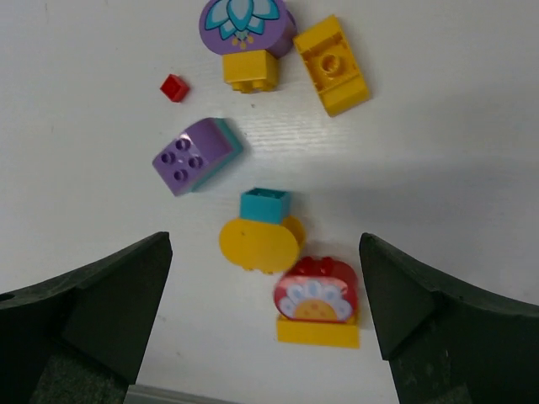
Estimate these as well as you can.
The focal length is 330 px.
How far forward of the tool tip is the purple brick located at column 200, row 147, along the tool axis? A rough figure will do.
About 10 centimetres, forward only.
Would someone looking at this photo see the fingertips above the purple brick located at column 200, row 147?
No.
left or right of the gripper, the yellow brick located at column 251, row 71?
Going by the photo, left.
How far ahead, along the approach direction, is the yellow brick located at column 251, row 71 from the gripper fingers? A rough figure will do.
Roughly 13 centimetres ahead of the tips.
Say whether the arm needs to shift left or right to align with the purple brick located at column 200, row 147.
I'm going with left.
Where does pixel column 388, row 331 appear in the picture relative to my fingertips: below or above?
In the picture, pixel column 388, row 331 is below the fingertips.
